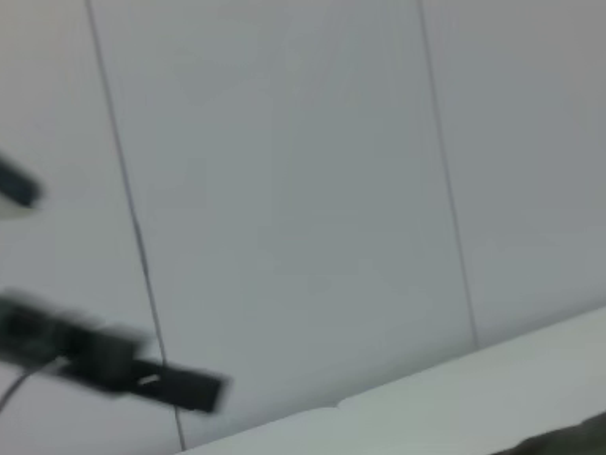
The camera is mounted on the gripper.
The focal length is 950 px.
The point at (169,310) further away than the point at (458,195)? (Y/N)
=> N
Straight-line distance, the point at (106,354) to the point at (458,195), in centimeters? Just the number.
=> 68.5
Estimate the distance between the camera and the point at (33,125). Report lengths in centimeters. Just the number.
=> 88.0
Give me the range from the camera to the point at (242,43). Report lengths in centimeters. Just the number.
=> 98.6
For this image, determine the depth of the point at (106,354). Report lengths in centimeters. Just the number.
=> 50.8
does the point at (65,283) exceed 120 cm in distance from the camera
(Y/N)
=> N
Is the point at (411,22) less than 60 cm out from the lens? (Y/N)
=> N
